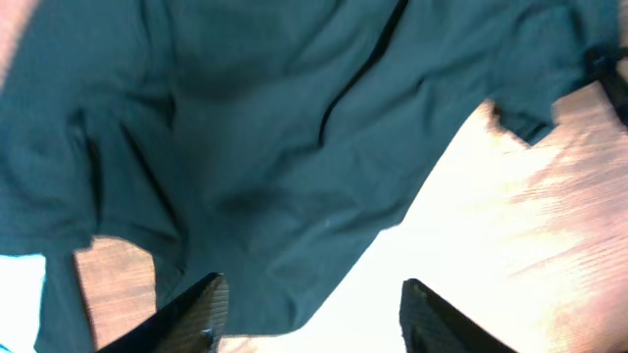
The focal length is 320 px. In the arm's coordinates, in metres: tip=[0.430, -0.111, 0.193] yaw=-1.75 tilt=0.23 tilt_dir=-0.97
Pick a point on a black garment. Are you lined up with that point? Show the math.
Black garment: at (230, 127)
Where the gripper would land: (277, 151)
Offset right in the picture ≈ -0.039 m
Offset up in the picture ≈ 0.020 m
Picture right, in the arm's axes = (cos(yaw), sin(yaw)) = (cos(-1.75), sin(-1.75)) = (-0.178, -0.984)
Picture up, in the arm's axes = (-sin(yaw), cos(yaw)) = (0.984, -0.178)
Move = offset right × picture right + offset up × picture up = -0.039 × (-0.178, -0.984) + 0.020 × (0.984, -0.178) = (0.027, 0.035) m
New position = tip + move = (0.430, -0.111) + (0.027, 0.035) = (0.457, -0.076) m
Length of the move = √(0.027² + 0.035²) = 0.044 m
Lined up (within 0.02 m)? 0.044 ≥ 0.02, so no
